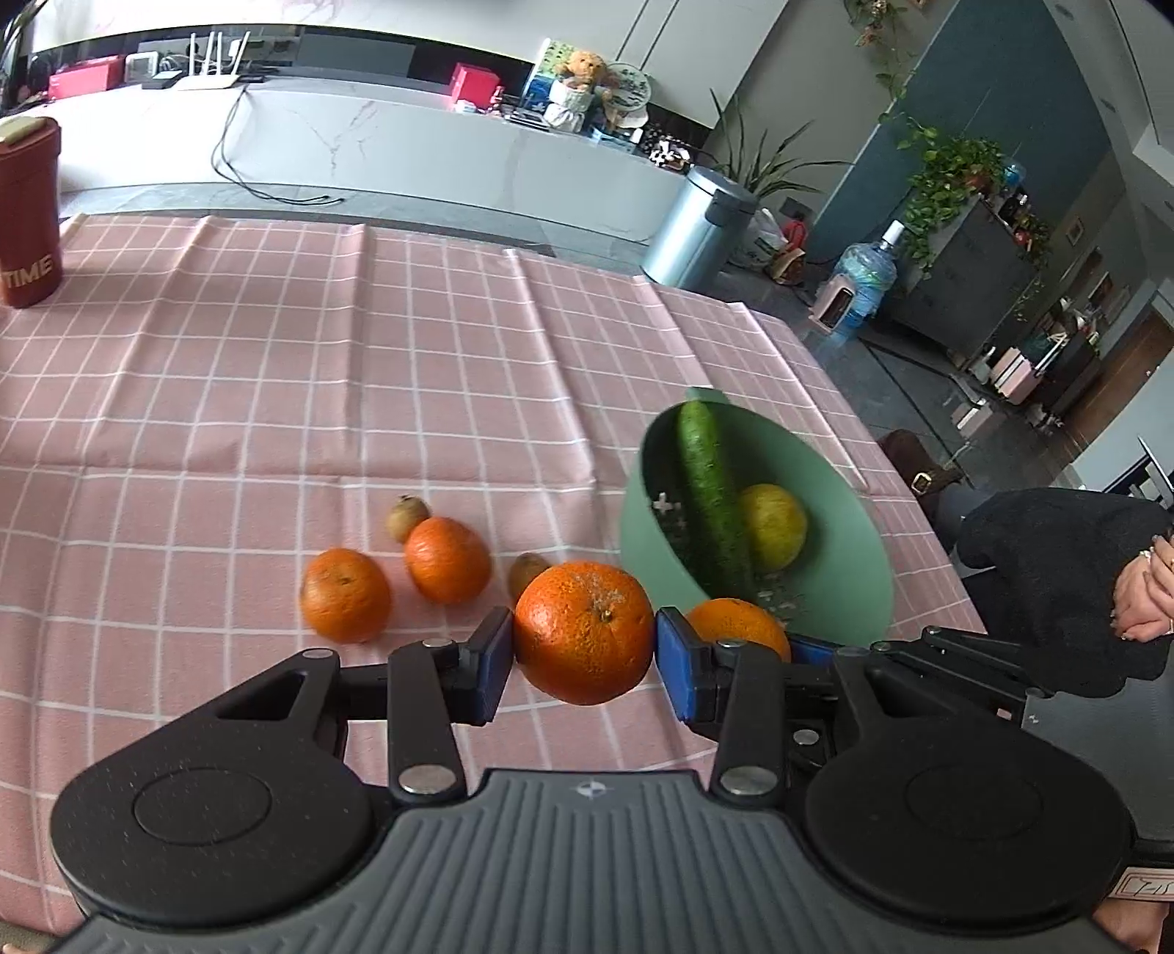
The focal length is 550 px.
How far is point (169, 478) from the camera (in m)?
0.249
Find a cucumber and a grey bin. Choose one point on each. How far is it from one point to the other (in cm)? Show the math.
Cucumber: at (715, 508), depth ≈ 32.7 cm
Grey bin: at (711, 213), depth ≈ 146.2 cm
Offset across the image ≈ 88.5 cm
Depth offset = 146.2 − 32.7 = 113.5 cm
Straight-line distance = √(offset across the image² + depth offset²) = √(88.5² + 113.5²) = 143.9 cm
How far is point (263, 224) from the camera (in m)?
0.436
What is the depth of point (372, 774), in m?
0.210
